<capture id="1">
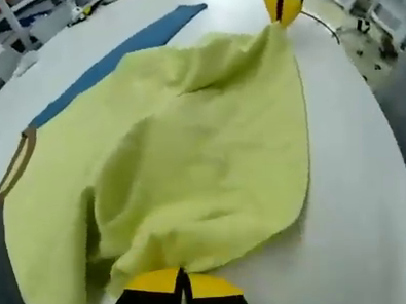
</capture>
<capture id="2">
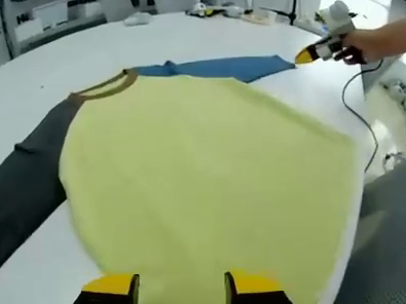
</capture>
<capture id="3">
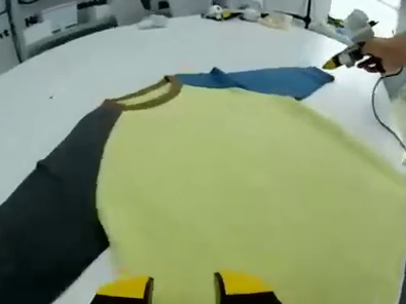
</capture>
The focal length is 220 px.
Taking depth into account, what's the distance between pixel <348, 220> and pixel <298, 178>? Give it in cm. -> 7.5 centimetres.
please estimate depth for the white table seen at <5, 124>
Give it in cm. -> 27.8 centimetres.
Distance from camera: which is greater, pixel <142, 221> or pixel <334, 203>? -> Pixel <334, 203>.
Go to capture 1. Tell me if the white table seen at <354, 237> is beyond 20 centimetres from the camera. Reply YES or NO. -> NO.
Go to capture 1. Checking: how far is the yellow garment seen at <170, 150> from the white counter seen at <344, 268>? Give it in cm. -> 15.2 centimetres.
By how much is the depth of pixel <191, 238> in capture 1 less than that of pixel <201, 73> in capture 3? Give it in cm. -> 27.6 centimetres.
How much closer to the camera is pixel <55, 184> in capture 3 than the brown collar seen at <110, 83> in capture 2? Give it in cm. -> 17.9 centimetres.
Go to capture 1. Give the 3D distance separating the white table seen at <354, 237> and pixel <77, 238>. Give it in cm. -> 19.7 centimetres.
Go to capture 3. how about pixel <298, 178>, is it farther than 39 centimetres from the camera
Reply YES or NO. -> NO.
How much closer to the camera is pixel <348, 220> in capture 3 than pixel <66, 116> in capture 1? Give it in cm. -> 7.7 centimetres.
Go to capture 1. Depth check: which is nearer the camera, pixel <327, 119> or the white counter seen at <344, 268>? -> The white counter seen at <344, 268>.
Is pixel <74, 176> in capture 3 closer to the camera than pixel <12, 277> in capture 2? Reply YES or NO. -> NO.
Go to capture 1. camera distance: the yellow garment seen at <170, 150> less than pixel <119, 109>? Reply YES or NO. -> YES.
